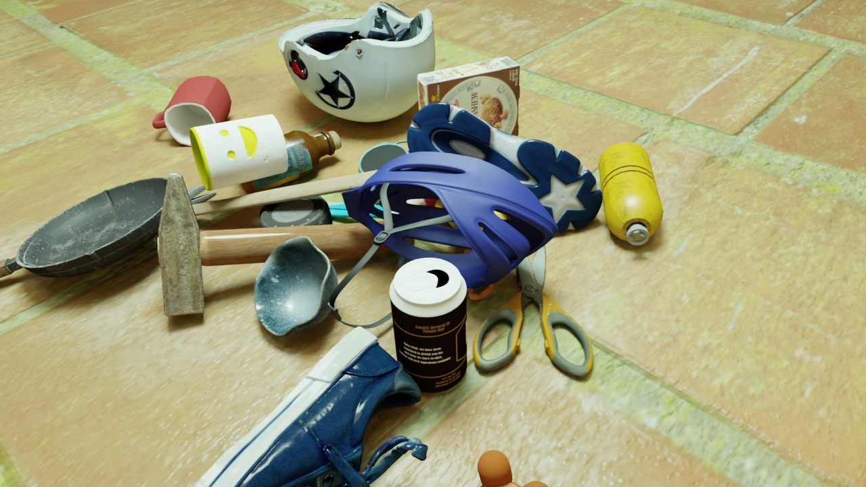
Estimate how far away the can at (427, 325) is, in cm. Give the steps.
Opposite edges: (427, 257), (427, 392)
True size ≈ 13.2 cm
Size in the image = 392 − 257 = 135 px
Focal length ≈ 620 px
Distance from the camera = focal length × true size / size in the image = 620 × 13.2 / 135 = 60.6 cm
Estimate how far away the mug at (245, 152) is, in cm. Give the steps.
Opposite edges: (195, 161), (285, 140)
True size ≈ 12.2 cm
Size in the image = √((285 − 195)² + (161 − 140)²) = 92 px
Distance from the camera = focal length × true size / size in the image = 620 × 12.2 / 92 = 82.2 cm
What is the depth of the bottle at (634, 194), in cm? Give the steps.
Opposite edges: (622, 142), (638, 246)
True size ≈ 13.6 cm
Size in the image = √((638 − 622)² + (246 − 142)²) = 105 px
Distance from the camera = focal length × true size / size in the image = 620 × 13.6 / 105 = 80.3 cm
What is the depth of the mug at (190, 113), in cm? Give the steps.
Opposite edges: (220, 80), (174, 139)
True size ≈ 12.4 cm
Size in the image = √((220 − 174)² + (139 − 80)²) = 75 px
Distance from the camera = focal length × true size / size in the image = 620 × 12.4 / 75 = 102.5 cm
